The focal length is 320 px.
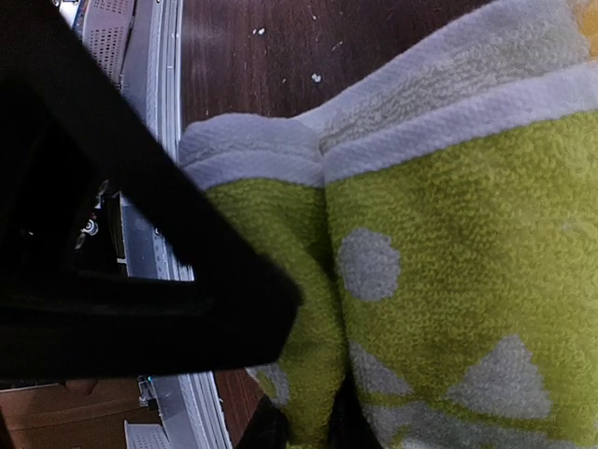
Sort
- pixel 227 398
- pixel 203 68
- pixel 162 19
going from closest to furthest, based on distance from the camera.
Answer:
1. pixel 203 68
2. pixel 227 398
3. pixel 162 19

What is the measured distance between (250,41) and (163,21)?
0.794ft

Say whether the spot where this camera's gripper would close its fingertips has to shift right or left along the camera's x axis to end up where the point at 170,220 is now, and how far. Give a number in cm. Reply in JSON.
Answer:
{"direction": "left", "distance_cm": 2.2}

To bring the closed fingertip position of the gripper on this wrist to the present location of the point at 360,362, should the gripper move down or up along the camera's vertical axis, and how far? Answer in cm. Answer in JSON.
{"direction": "up", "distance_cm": 2.4}

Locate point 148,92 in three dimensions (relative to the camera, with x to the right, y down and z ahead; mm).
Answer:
(-182, -152, 318)

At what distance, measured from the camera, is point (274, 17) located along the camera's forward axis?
0.379 feet

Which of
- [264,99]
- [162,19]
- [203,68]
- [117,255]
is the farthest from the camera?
[117,255]

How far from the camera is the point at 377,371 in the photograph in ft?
0.202

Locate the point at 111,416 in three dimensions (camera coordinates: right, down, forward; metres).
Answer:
(-1.548, 1.563, 1.896)

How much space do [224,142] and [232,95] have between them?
0.095 meters

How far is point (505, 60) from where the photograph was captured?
4.3 centimetres

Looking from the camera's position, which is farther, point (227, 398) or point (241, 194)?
point (227, 398)

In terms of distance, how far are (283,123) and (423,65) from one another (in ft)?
0.117

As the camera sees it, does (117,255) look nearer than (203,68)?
No

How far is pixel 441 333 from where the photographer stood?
0.052 meters

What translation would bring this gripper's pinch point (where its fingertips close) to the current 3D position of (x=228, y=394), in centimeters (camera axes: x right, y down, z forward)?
(-5.5, 6.8, 10.7)

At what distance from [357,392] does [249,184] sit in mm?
54

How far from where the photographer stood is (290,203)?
0.069 meters

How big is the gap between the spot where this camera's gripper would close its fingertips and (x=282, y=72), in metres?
0.115

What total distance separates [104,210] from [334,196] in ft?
3.397

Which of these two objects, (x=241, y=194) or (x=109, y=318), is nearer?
(x=109, y=318)

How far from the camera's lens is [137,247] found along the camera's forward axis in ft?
1.431

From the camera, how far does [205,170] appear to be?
66 mm

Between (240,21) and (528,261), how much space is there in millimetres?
162

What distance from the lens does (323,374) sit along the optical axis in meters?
0.067

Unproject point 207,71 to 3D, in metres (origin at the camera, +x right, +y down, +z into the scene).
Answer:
(-0.059, -0.094, 0.176)

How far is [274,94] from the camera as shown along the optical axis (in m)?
0.120
